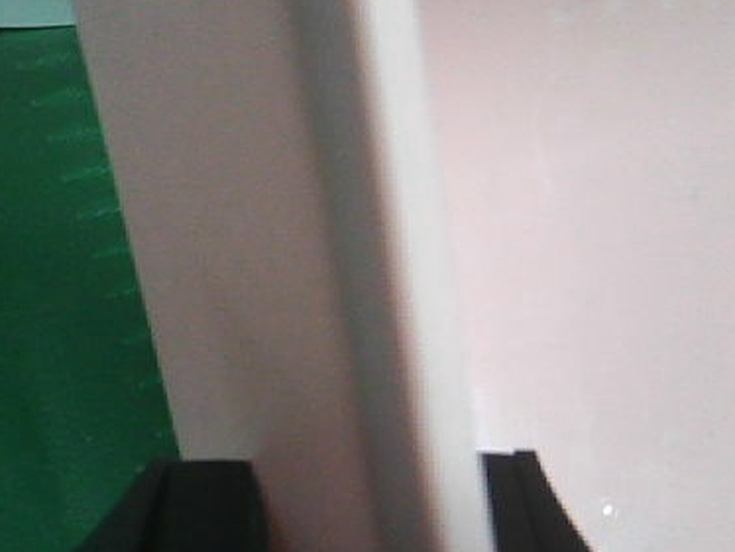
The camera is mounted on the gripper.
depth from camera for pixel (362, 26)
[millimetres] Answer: Its depth is about 74 millimetres.
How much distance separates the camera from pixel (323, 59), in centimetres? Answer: Depth: 7.9 centimetres.
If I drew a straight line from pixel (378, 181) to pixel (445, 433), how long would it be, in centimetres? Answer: About 2.1 centimetres, straight-line.
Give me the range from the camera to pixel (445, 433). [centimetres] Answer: 7.8 centimetres or so.
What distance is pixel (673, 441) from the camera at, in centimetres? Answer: About 21.8 centimetres.
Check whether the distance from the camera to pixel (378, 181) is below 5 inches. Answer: Yes
